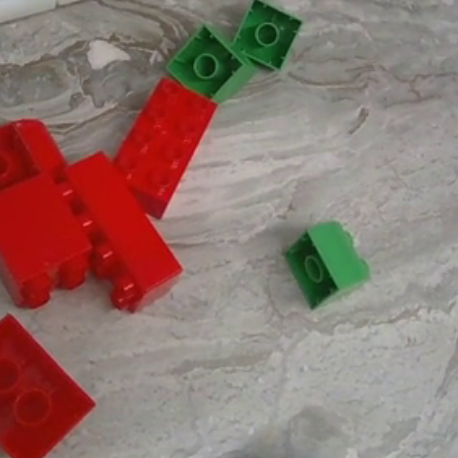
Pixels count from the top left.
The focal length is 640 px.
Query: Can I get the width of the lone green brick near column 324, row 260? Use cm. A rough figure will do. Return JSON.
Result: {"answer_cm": 3}
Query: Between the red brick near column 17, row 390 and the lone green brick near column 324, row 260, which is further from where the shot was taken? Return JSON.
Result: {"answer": "lone green brick"}
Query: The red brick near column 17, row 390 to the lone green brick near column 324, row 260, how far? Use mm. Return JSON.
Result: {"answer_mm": 136}
